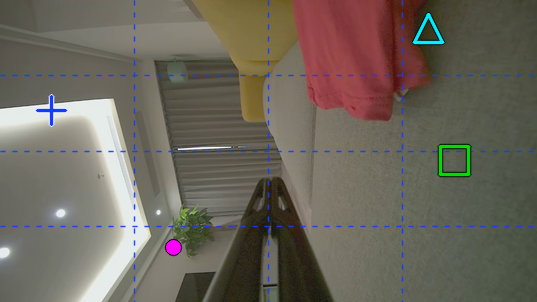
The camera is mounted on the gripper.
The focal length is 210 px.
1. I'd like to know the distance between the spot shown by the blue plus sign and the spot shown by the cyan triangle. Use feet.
About 9.0 ft.
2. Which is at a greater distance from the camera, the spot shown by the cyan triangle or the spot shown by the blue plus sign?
The spot shown by the blue plus sign.
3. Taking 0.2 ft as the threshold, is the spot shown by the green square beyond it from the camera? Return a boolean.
True
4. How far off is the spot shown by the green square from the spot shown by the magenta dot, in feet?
About 13.5 ft.
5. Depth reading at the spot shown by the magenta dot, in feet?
About 11.7 ft.
